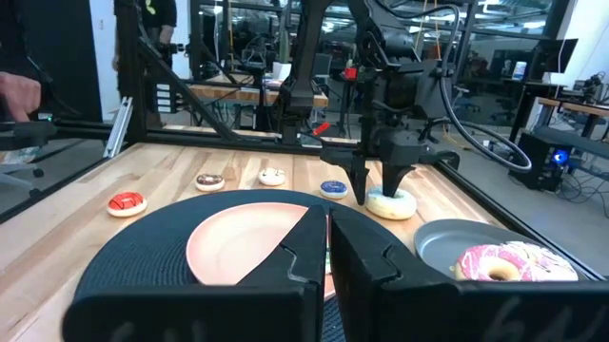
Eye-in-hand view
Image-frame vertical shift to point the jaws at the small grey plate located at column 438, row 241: down
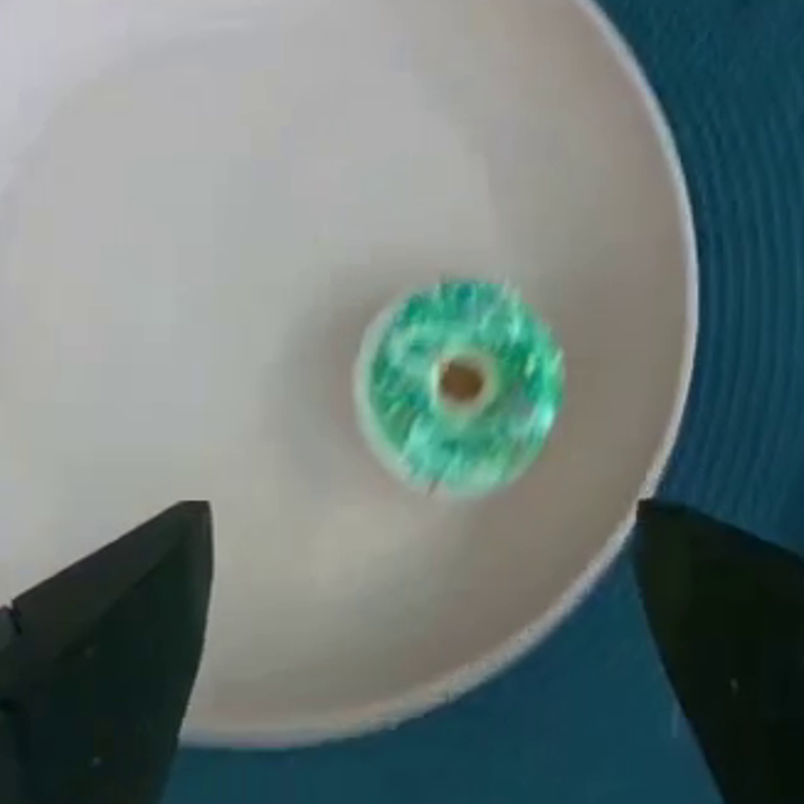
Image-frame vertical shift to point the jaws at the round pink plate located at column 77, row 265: up
